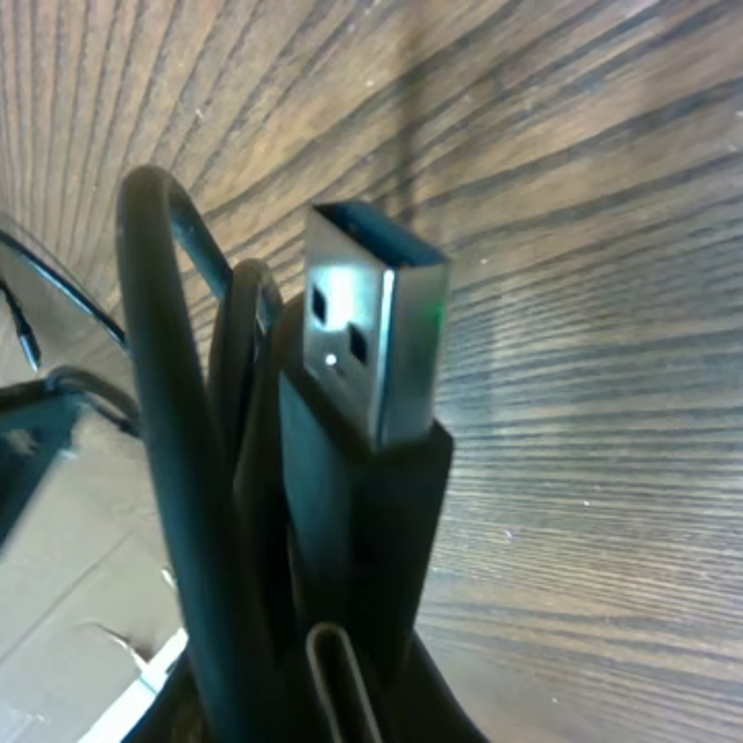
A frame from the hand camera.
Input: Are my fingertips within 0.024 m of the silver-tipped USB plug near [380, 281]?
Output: no
